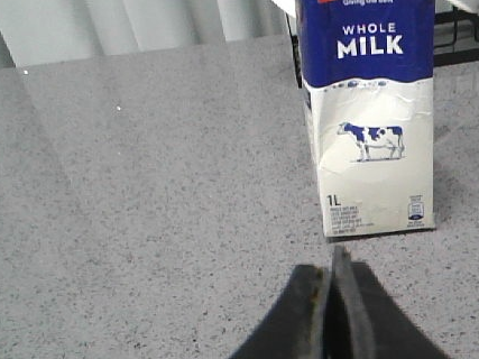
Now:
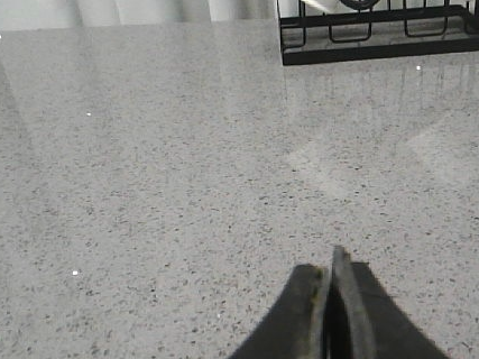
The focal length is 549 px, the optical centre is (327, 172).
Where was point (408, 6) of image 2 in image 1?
hidden
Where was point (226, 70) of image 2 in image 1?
[243, 96]
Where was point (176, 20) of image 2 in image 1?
[192, 43]
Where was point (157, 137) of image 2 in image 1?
[185, 175]
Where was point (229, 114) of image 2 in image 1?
[250, 146]
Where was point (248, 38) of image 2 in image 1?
[262, 58]
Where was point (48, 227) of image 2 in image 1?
[93, 277]
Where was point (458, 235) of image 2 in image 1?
[476, 267]
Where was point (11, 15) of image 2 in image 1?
[34, 49]
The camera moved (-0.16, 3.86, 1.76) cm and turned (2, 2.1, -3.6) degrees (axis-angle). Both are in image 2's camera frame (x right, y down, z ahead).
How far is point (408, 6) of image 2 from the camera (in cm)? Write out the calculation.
In image 1: hidden, so can't triangulate
Depth ≈ 70.8 cm
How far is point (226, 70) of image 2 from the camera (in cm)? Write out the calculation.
In image 1: (243, 96)
Lens distortion: small
With the camera's turn undone = (243, 96) rotated by (-2, -2.1, 3.6) degrees = (227, 109)
Shift in y = 109 − 70 = 39 px
Pixels from centre = 109 − 172 = -63 px
Depth = (focal length × move down − pixels from centre × move ahead) / shift = (549 × 3.86 − (-63) × 1.76) / 39 = (2119.14 − (-110.88)) / 39 = 2230.02 / 39 = 57.2 cm
